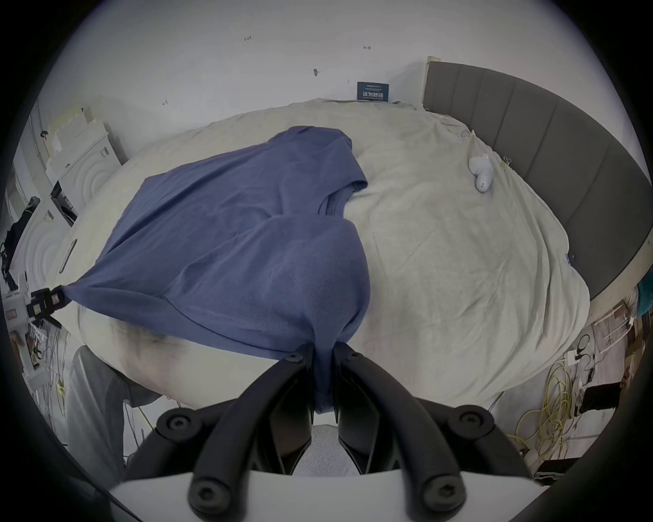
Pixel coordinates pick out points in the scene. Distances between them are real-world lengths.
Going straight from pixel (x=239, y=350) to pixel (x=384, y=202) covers 10.8 inches.
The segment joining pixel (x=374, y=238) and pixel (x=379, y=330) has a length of 4.6 inches.
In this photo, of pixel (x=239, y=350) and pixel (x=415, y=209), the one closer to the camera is pixel (x=239, y=350).
